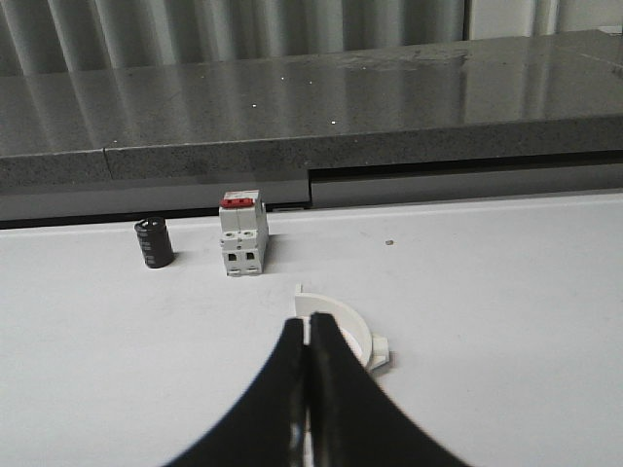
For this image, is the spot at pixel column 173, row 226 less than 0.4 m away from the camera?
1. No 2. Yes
1.
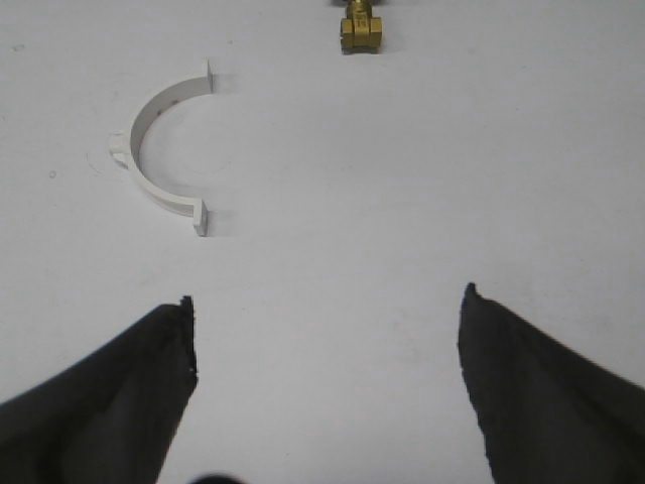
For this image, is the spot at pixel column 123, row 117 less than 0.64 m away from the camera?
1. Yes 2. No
1.
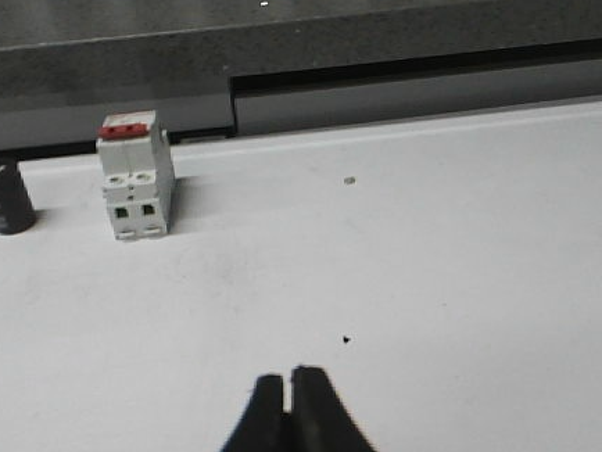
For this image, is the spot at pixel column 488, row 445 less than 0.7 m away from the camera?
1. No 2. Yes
2.
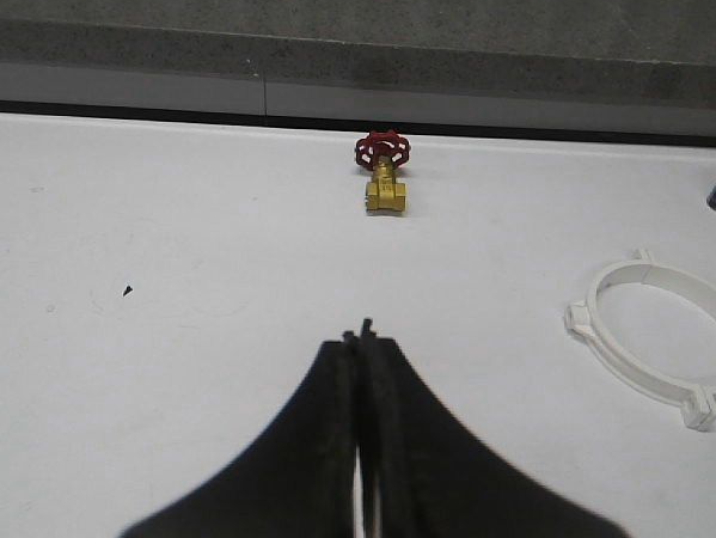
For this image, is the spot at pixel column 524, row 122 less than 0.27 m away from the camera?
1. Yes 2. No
2.
